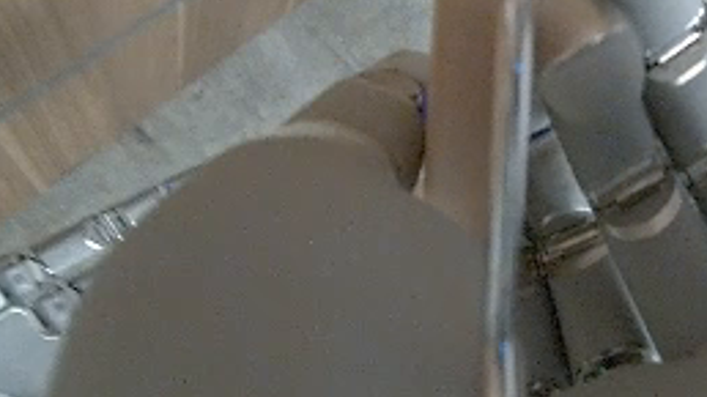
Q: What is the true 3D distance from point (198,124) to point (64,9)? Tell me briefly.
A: That's roughly 0.329 metres.
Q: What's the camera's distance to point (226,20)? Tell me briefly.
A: Somewhere near 0.759 metres.
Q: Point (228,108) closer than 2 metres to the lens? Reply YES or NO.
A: YES
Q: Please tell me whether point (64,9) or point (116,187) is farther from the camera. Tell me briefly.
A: I think point (116,187).
